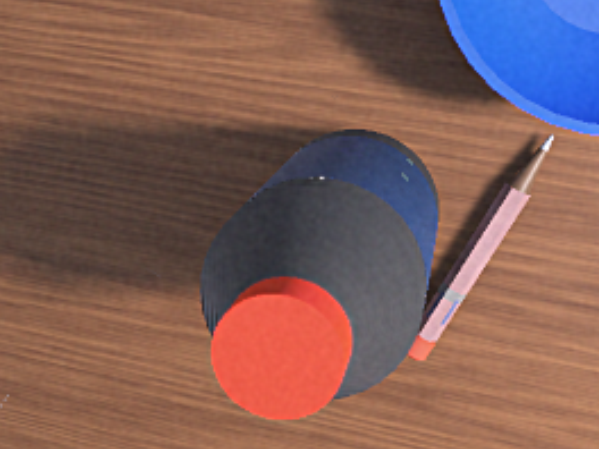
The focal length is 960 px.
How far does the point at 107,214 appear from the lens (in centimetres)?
36.3

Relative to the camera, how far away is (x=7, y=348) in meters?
0.385

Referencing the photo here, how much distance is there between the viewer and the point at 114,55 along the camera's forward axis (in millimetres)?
347

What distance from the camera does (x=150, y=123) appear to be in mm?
351

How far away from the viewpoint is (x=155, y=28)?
34.2cm

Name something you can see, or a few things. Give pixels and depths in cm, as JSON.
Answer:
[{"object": "pencil", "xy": [477, 252], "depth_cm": 33.4}, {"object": "bottle", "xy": [321, 275], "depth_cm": 22.7}]
